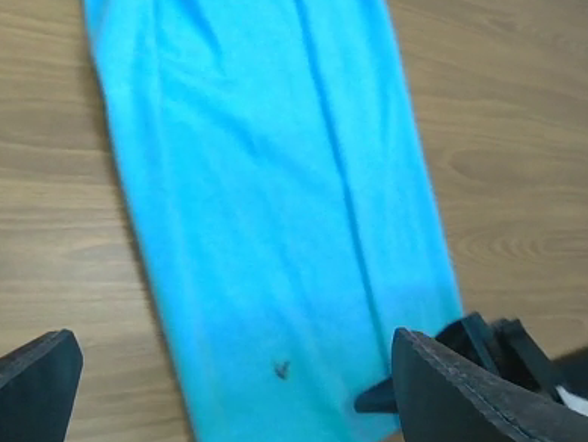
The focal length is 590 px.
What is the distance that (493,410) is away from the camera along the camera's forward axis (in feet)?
0.301

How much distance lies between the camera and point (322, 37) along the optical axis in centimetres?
41.8

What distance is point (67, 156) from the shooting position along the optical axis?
0.295 m

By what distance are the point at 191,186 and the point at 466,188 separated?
25.4cm

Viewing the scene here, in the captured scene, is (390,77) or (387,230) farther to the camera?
(390,77)

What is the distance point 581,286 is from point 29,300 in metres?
0.498

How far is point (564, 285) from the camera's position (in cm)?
55.3

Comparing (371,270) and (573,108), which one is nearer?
(371,270)

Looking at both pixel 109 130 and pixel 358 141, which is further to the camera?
pixel 358 141

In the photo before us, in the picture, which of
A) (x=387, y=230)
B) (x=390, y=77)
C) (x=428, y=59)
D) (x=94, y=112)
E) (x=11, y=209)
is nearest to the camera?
(x=11, y=209)

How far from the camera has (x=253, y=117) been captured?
369 millimetres

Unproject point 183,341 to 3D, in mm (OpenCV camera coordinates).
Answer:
(-58, 63, 304)

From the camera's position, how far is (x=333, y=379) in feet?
1.184

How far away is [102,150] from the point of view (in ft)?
1.007

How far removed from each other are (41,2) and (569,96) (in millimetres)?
523

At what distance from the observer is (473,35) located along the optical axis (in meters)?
0.544

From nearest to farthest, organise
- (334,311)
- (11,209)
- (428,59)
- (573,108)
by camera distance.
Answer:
(11,209)
(334,311)
(428,59)
(573,108)

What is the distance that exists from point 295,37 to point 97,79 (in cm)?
14.7

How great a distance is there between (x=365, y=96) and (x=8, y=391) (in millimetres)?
363

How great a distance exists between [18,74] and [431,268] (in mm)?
299

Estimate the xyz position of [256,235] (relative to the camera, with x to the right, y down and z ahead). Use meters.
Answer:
(-0.023, 0.009, 0.351)

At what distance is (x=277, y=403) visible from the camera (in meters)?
0.333

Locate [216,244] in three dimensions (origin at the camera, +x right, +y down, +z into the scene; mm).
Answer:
(-44, 14, 332)
